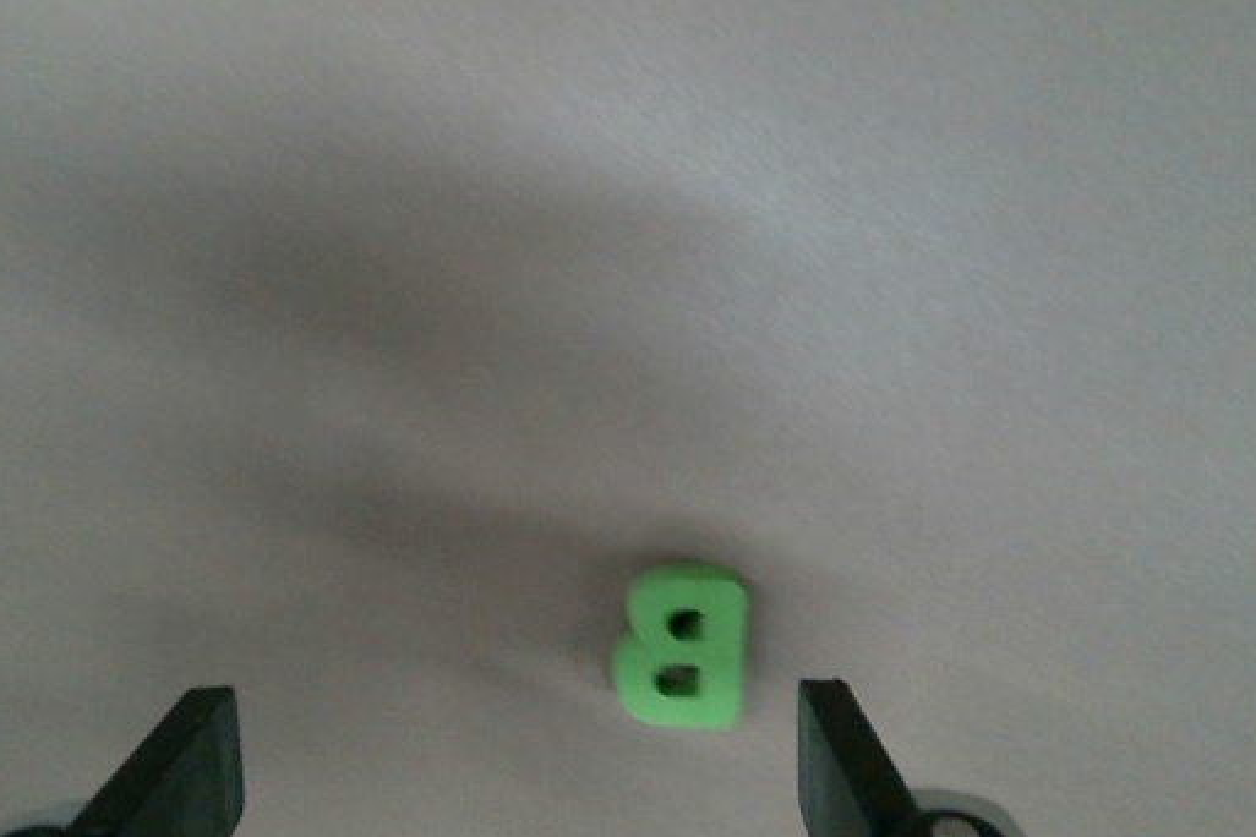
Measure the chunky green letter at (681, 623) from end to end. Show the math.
Actual span ≈ 3.3 cm
Edge pixels: (675, 728), (685, 566)
Apparent span = √((685 - 675)² + (728 - 566)²) = 162 px
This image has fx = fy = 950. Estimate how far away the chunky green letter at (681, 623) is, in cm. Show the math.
Depth = focal length × actual span / apparent span = 950 × 3.3 / 162 = 19.4 cm
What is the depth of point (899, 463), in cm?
18.7
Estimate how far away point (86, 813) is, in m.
0.114
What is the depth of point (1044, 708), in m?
0.193
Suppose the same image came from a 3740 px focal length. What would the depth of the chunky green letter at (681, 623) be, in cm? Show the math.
Depth = focal length × actual span / apparent span = 3740 × 3.3 / 162 = 76.2 cm
